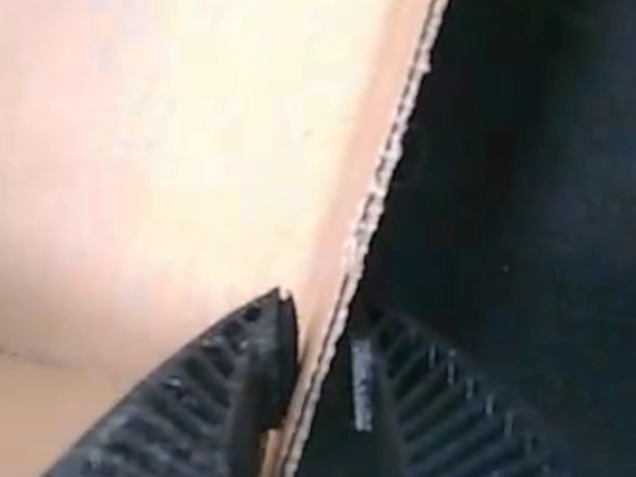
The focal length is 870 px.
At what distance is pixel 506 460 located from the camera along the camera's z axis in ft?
0.323

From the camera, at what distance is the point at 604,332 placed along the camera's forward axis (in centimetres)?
15.4

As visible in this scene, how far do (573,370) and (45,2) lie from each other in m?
0.116

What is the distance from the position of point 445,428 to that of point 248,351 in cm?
3.1

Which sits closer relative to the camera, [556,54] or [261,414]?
[261,414]

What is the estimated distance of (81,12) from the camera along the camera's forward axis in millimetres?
159

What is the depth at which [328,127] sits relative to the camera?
0.506ft

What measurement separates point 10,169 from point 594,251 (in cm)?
10.6

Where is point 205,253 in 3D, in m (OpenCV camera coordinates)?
(-0.020, 0.003, 0.158)

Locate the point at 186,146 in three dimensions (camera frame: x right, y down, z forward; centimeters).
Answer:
(-2.4, -1.7, 15.8)

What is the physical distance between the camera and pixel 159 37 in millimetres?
158

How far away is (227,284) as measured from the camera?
15.7 cm

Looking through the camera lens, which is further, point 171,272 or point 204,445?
point 171,272

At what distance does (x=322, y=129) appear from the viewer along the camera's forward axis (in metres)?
0.154

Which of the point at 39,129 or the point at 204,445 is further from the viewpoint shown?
the point at 39,129

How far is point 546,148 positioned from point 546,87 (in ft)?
0.036

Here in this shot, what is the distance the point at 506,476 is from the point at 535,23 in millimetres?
87

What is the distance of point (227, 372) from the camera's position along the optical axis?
11.8cm

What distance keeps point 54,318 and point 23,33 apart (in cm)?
5.2

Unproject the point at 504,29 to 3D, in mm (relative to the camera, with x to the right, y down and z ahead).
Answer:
(33, -37, 152)

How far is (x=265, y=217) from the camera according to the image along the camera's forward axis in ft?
0.513
